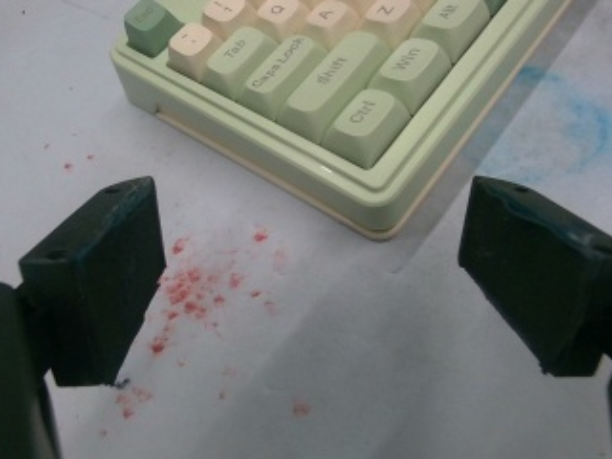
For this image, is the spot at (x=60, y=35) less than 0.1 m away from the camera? no
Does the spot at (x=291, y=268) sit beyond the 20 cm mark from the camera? no
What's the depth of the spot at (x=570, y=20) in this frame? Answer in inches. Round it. roughly 6 in
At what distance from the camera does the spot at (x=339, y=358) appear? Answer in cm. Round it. roughly 12 cm
